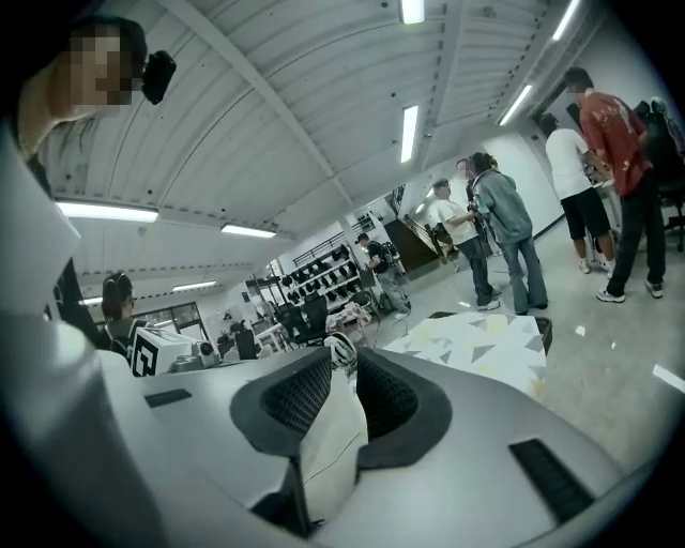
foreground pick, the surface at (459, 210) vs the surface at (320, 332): the surface at (459, 210)
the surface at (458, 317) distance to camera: 0.69 metres
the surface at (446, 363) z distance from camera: 0.46 metres
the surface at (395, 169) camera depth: 3.58 metres
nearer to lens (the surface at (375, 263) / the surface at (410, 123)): the surface at (410, 123)
